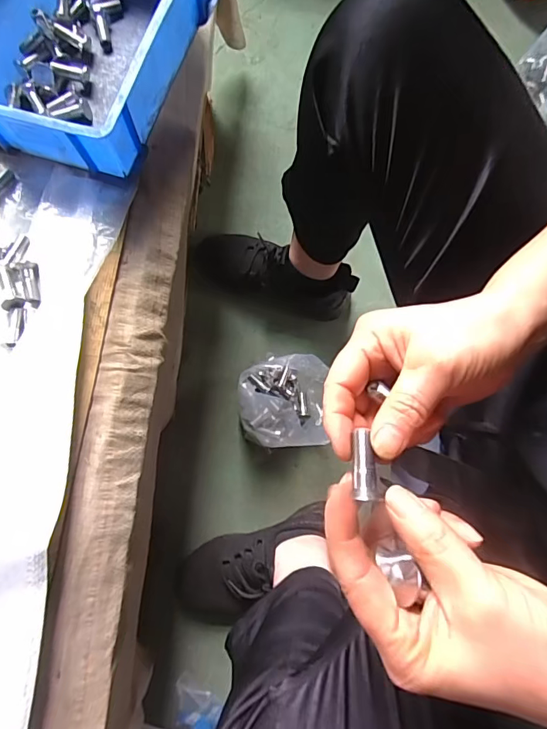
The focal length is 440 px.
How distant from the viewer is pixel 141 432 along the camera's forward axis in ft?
1.264

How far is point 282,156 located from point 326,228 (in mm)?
325

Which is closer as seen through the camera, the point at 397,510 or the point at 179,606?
the point at 397,510

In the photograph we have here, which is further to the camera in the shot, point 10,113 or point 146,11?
point 146,11

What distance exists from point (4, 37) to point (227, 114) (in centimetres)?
44.0

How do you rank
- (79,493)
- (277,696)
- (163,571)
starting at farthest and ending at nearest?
(163,571), (79,493), (277,696)

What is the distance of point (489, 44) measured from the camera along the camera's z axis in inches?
12.48

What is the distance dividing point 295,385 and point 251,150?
16.78 inches

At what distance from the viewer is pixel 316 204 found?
0.483m

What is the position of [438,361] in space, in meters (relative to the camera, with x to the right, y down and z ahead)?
(0.079, -0.002, 0.224)

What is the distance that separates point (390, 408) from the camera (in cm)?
23.0

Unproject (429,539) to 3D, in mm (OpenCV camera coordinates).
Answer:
(67, 76, 208)

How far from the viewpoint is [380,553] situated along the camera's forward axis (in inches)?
9.26

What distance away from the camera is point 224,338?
69.7 centimetres

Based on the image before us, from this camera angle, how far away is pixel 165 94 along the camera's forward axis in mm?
394

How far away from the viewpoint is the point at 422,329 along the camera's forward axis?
0.240 meters

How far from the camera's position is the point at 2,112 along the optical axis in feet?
1.045

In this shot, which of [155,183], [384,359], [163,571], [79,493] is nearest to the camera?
[384,359]

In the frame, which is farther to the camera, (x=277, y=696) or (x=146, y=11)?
(x=146, y=11)

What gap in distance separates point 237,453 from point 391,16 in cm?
54.3

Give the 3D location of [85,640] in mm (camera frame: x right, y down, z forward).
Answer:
(-146, 211, 344)

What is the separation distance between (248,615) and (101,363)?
1.009ft

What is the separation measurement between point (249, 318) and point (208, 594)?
39.1 centimetres
